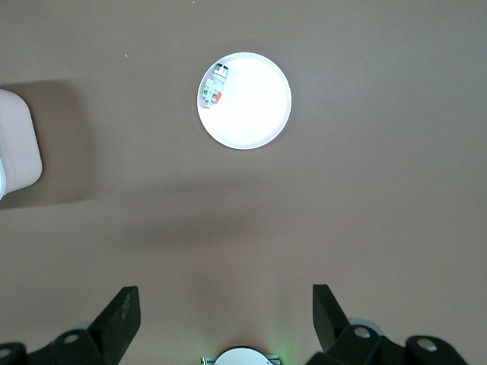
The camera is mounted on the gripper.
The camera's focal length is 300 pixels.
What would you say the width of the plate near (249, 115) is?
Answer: Roughly 18.4 centimetres.
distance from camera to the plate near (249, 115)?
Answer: It's roughly 59.2 centimetres from the lens.
